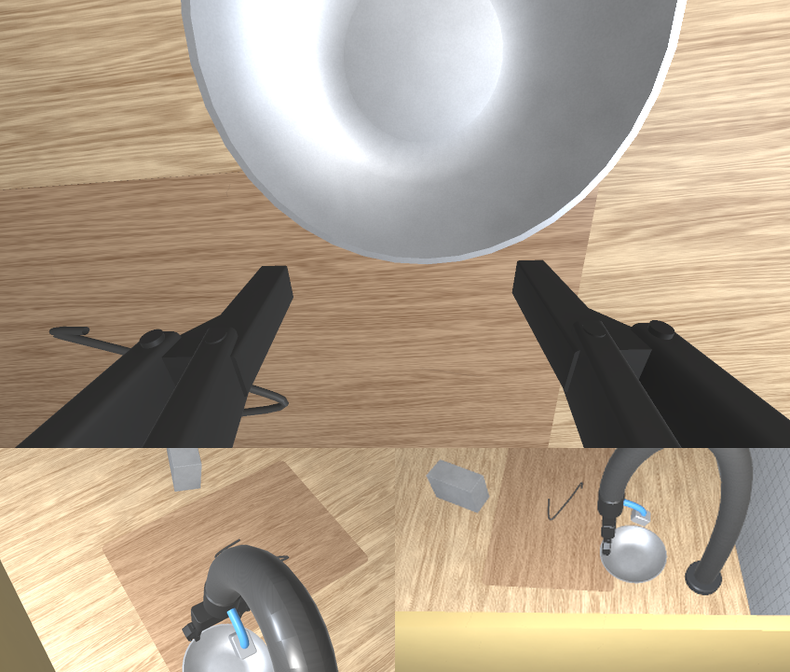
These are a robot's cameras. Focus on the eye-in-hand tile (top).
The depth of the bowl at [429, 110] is 150 mm.
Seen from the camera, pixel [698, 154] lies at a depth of 161 mm.
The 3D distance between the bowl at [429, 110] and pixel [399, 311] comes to 124 mm.
